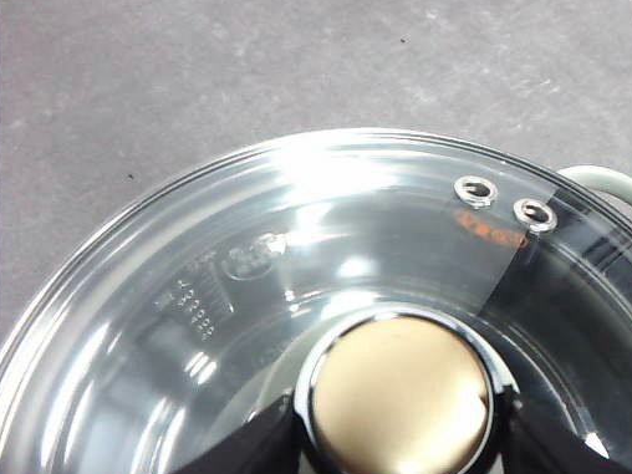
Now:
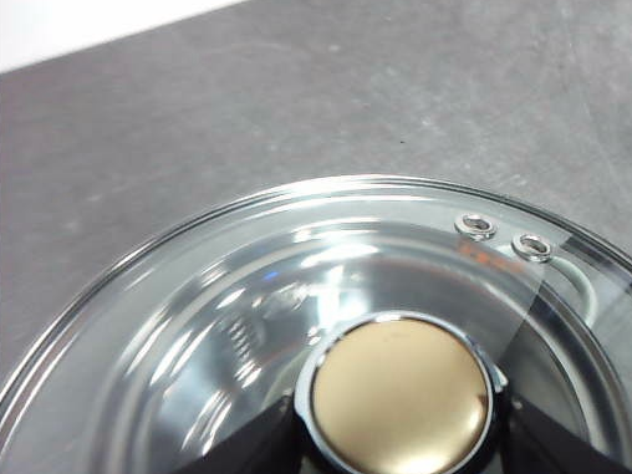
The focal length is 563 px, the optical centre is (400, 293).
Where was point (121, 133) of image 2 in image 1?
[49, 39]
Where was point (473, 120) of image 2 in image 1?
[490, 10]
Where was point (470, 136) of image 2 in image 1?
[488, 31]
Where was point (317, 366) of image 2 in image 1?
moved
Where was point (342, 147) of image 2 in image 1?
[328, 49]
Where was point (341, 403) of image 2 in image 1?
moved
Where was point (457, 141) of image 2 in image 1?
[471, 38]
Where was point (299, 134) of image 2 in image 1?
[272, 34]
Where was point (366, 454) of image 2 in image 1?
moved
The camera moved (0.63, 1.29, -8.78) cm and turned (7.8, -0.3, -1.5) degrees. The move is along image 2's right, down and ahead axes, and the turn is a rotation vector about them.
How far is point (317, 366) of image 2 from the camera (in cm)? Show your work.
Same point in image 1: it moved, so can't triangulate
Estimated depth ~ 11.7 cm
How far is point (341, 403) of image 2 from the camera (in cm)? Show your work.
Same point in image 1: it moved, so can't triangulate
Estimated depth ~ 11.2 cm
